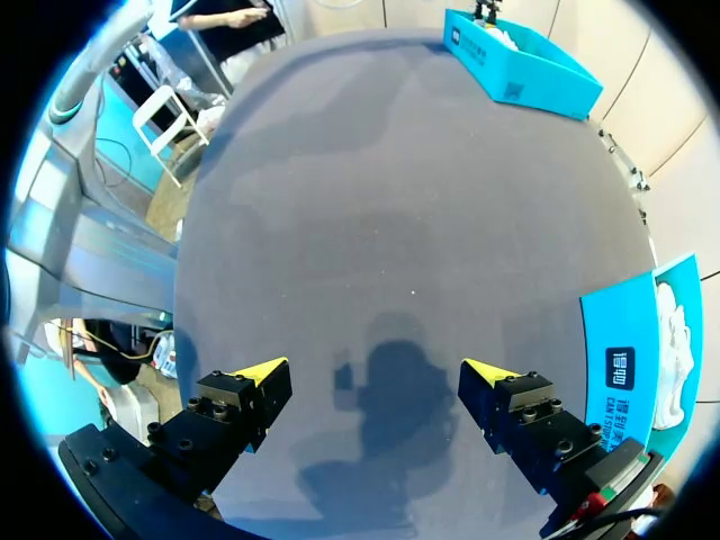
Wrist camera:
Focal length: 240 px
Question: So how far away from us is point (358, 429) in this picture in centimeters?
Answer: 24.0

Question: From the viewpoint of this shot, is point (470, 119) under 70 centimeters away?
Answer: Yes.

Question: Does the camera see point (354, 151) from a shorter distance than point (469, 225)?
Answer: No.

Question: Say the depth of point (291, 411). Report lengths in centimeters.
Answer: 25.0

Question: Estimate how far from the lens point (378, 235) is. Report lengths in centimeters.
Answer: 29.4

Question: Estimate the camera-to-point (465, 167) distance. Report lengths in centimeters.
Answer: 30.8

